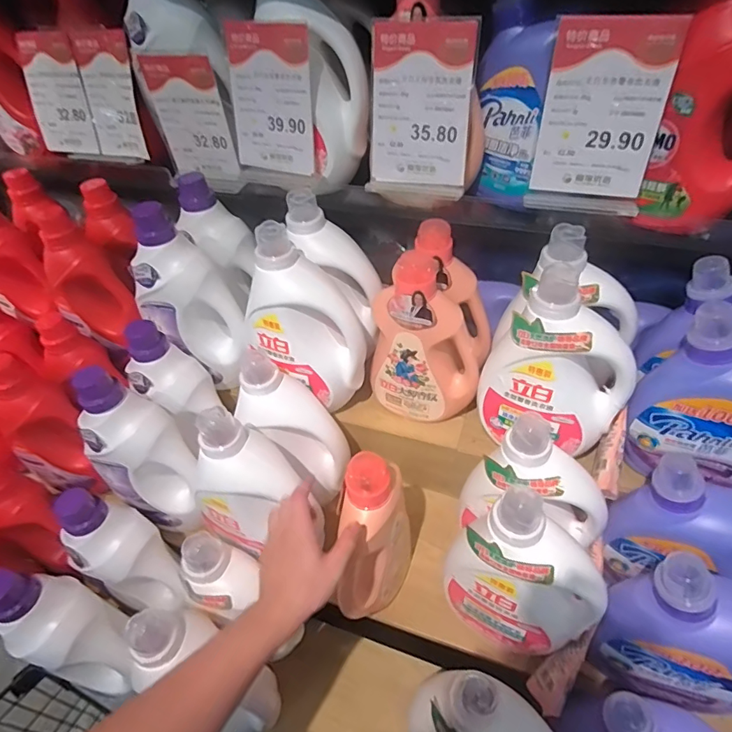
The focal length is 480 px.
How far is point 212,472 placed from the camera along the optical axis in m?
0.674

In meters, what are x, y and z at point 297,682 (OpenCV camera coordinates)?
(-0.124, 0.572, 0.863)

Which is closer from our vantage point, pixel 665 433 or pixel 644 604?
pixel 644 604

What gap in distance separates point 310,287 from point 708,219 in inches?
22.88

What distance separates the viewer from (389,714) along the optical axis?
2.638 feet

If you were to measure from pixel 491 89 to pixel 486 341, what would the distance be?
1.277ft

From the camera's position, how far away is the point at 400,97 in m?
0.698

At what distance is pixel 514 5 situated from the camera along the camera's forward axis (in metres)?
0.640

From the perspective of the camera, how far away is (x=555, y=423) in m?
0.701

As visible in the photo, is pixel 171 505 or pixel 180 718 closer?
pixel 180 718

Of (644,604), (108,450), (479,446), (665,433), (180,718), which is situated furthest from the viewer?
(479,446)

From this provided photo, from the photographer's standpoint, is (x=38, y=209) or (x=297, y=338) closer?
(x=297, y=338)

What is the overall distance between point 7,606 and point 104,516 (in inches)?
6.01

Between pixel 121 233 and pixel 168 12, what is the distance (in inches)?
15.13

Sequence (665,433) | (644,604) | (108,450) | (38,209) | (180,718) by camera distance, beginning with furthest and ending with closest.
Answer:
1. (38,209)
2. (108,450)
3. (665,433)
4. (644,604)
5. (180,718)

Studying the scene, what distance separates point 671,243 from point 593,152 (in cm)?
21.5

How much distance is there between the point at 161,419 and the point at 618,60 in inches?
31.91

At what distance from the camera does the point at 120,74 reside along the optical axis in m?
0.863

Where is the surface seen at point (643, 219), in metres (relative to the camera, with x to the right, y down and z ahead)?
(0.407, -0.215, 0.700)

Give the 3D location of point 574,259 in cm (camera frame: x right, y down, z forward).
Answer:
(29.8, -15.2, 68.2)

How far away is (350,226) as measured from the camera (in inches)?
41.22

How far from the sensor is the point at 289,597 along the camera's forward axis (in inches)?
20.22

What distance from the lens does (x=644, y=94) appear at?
605 mm
